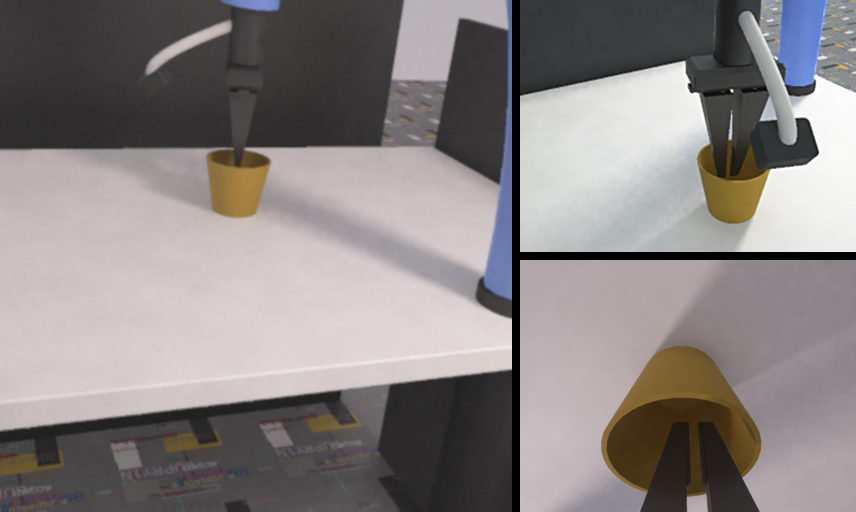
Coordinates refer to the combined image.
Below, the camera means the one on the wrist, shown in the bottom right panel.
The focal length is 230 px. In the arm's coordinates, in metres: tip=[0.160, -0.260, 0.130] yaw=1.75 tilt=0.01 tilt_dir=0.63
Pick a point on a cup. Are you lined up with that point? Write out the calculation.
Cup: pixel (656, 418)
Going straight down, the gripper lands at: (690, 381)
Offset right in the picture ≈ -0.028 m
Offset up in the picture ≈ -0.024 m
Picture right, in the arm's axes = (cos(yaw), sin(yaw)) = (cos(1.75), sin(1.75)) = (-0.178, 0.984)
Picture up, in the arm's axes = (-sin(yaw), cos(yaw)) = (-0.984, -0.178)
Move = offset right · picture right + offset up · picture up = -0.028 · (-0.178, 0.984) + (-0.024) · (-0.984, -0.178) = (0.029, -0.023) m
Goal = tip + move = (0.160, -0.260) + (0.029, -0.023) = (0.189, -0.283) m
Distance to move = √(0.029² + (-0.023)²) = 0.037 m
Lined up (within 0.02 m)? 0.037 ≥ 0.02, so no
